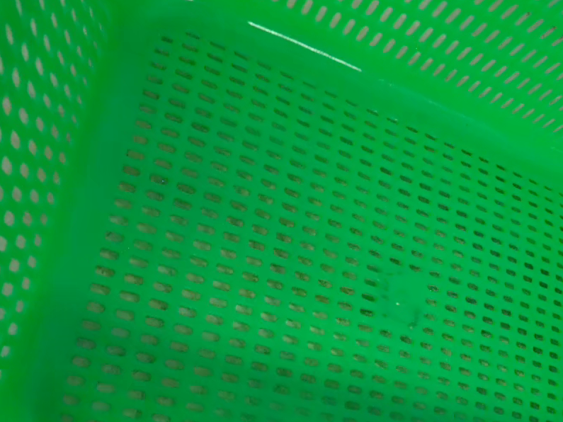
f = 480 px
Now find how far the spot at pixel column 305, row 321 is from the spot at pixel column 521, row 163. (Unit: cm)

14

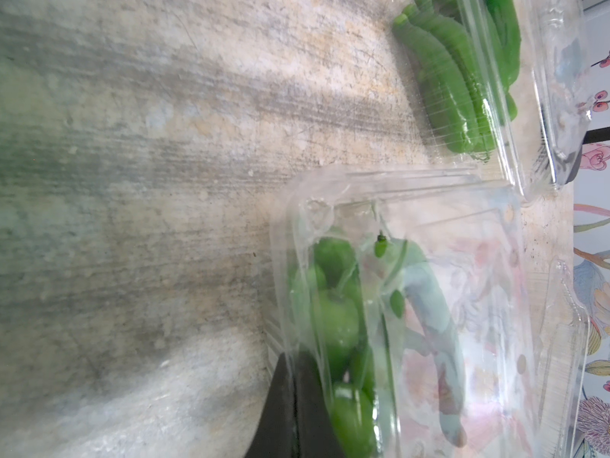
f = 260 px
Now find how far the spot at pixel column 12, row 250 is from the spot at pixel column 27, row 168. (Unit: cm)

3

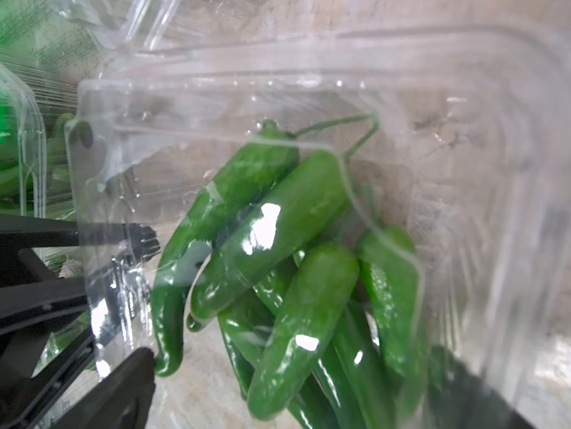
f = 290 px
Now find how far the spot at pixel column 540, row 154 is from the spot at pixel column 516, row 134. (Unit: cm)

1

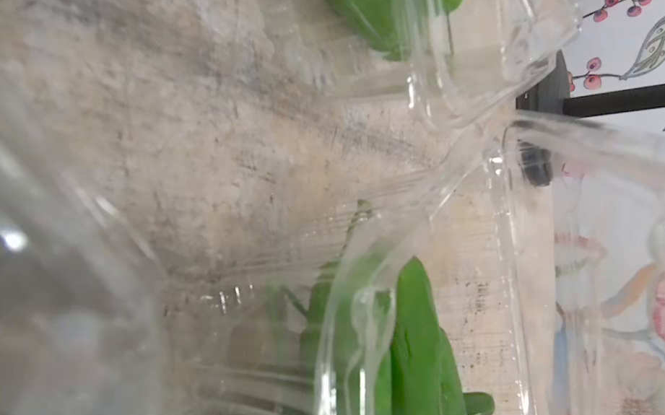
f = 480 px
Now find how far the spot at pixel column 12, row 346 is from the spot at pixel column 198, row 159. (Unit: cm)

6

